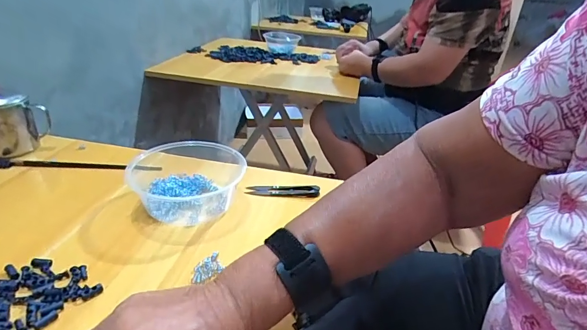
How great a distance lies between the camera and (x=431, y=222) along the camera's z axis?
11.99 inches

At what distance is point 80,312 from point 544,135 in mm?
394

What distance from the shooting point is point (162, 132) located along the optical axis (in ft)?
3.83

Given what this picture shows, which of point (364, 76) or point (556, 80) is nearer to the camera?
point (556, 80)

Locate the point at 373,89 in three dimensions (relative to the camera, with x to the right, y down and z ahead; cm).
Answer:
(24.6, -23.0, 113.3)

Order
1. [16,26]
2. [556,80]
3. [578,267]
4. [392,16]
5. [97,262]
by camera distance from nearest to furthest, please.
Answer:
[578,267] < [556,80] < [97,262] < [16,26] < [392,16]

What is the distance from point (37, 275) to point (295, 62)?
1.02 meters

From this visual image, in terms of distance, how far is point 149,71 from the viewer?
3.267 feet

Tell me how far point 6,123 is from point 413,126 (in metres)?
0.92

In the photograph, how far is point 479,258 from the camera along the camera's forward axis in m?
0.43

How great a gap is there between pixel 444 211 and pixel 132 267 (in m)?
0.31

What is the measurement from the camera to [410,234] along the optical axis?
0.989ft

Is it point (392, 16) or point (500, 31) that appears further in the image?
point (392, 16)

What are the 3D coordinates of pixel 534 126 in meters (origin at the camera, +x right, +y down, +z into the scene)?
(0.152, -0.024, 0.234)

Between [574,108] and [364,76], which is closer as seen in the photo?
[574,108]

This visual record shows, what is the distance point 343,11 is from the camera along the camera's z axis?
7.485 ft

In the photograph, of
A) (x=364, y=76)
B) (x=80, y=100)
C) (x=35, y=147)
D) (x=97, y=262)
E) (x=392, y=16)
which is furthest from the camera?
(x=392, y=16)

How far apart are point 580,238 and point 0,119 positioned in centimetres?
66.3

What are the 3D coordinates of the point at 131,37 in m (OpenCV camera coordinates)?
(-0.426, -0.335, 0.975)

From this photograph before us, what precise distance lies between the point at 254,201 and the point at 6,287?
0.28 meters

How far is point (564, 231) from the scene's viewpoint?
0.697ft

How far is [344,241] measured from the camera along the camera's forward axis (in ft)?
0.95

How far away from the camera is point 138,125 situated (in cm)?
106.4
